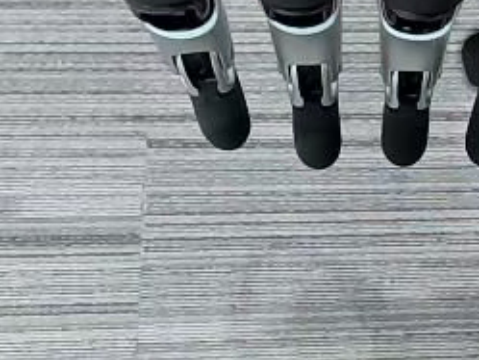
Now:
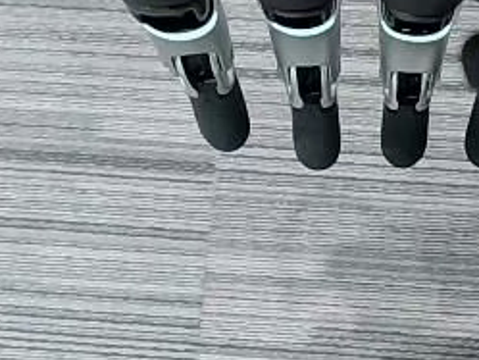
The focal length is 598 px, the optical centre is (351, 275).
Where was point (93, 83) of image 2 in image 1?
[10, 165]
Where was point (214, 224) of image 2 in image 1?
[143, 294]
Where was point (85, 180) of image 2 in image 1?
[6, 262]
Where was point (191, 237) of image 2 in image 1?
[120, 310]
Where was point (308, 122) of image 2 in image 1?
on the gripper
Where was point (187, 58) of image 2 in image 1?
on the gripper
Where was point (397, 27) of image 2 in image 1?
on the gripper
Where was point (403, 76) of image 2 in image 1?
on the gripper
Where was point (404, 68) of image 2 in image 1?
on the gripper
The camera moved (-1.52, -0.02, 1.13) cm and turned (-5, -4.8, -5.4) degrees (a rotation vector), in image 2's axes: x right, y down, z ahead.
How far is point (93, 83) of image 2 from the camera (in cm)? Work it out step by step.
In image 1: (10, 165)
Lens distortion: small
With the camera's turn undone = (10, 165) rotated by (5, 4.8, 5.4) degrees = (81, 87)
Shift in x = 81 − 93 = -12 px
Pixels from centre = 81 − 351 = -270 px
Depth = (focal length × move right − pixels from centre × move ahead) / shift = (598 × (-1.52) − (-270) × 1.13) / (-12) = (-908.96 − (-305.1)) / (-12) = -603.86 / (-12) = 50.3 cm
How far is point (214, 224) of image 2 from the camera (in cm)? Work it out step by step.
In image 1: (143, 294)
Lens distortion: small
With the camera's turn undone = (143, 294) rotated by (5, 4.8, 5.4) degrees = (199, 225)
Shift in x = 199 − 214 = -15 px
Pixels from centre = 199 − 351 = -152 px
Depth = (focal length × move right − pixels from centre × move ahead) / shift = (598 × (-1.52) − (-152) × 1.13) / (-15) = (-908.96 − (-171.76)) / (-15) = -737.2 / (-15) = 49.1 cm
